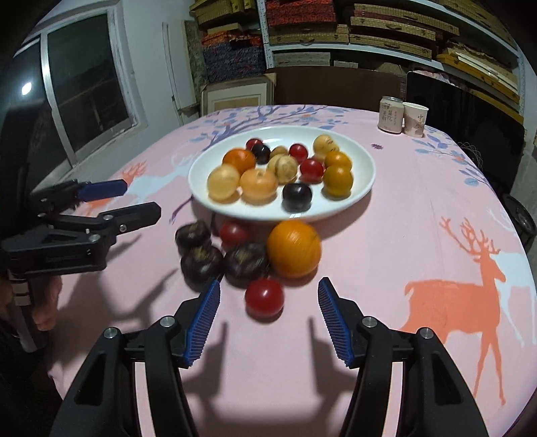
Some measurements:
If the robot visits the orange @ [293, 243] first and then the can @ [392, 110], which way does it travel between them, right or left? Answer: right
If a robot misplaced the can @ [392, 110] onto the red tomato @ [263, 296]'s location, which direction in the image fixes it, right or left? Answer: right
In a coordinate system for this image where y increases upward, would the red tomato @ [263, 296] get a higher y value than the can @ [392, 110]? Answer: no
